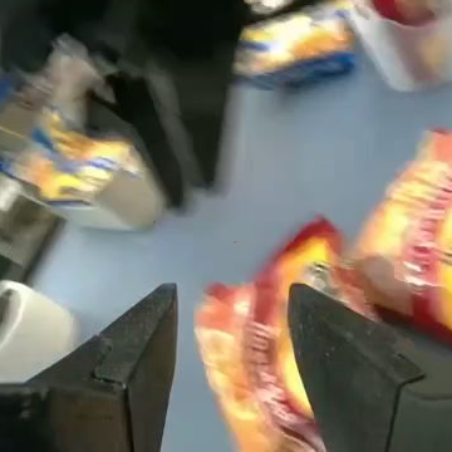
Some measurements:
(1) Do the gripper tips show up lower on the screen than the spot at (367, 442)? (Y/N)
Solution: N.
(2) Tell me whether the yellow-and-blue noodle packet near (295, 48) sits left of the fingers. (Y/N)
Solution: N.
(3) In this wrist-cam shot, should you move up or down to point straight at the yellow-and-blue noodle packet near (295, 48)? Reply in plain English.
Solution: Up, as the camera sees it.
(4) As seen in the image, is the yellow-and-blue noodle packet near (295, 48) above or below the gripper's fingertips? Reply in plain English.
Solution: In the image, the yellow-and-blue noodle packet near (295, 48) is above the gripper's fingertips.
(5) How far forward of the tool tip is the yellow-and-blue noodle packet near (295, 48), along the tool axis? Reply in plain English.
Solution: About 35.8 centimetres, forward only.
